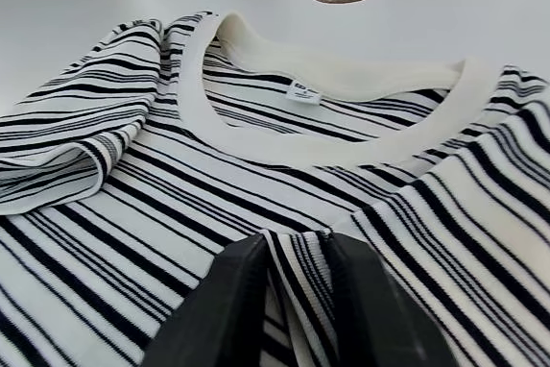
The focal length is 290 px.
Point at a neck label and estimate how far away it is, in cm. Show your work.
Pixel: (304, 94)
Endpoints: (288, 89), (319, 99)
Size in pixels = √((319 - 288)² + (99 - 89)²) = 33 px
Real size ≈ 1.9 cm
Distance from the camera = focal length · real size / size in pixels = 290 · 1.9 / 33 = 16.7 cm
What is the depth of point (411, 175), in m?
0.125
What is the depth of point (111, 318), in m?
0.103
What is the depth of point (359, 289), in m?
0.066
